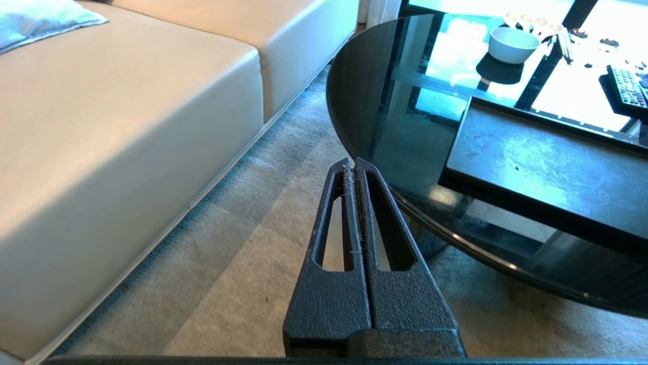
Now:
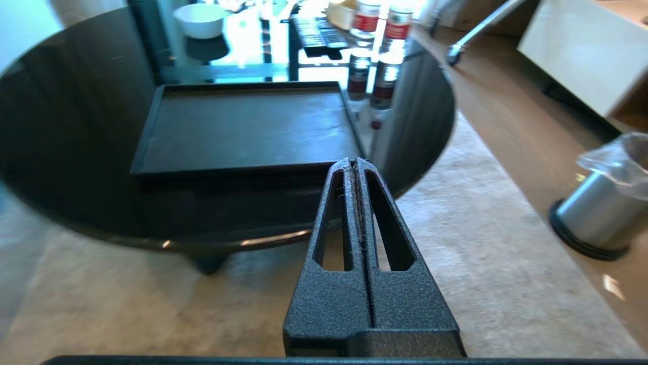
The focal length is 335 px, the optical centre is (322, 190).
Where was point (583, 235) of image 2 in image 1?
out of view
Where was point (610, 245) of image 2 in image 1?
out of view
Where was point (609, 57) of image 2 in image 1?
out of view
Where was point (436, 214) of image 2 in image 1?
hidden
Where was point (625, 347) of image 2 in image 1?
out of view
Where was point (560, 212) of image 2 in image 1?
out of view
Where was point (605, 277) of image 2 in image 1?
out of view
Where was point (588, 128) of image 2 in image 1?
out of view
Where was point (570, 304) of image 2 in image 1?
out of view
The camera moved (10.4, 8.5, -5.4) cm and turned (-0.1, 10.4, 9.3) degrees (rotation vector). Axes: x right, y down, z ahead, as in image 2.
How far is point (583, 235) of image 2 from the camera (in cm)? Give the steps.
Match in image 1: out of view, so can't triangulate
Estimated depth ≈ 96.2 cm
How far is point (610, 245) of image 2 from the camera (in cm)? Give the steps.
Match in image 1: out of view, so can't triangulate
Estimated depth ≈ 93.8 cm
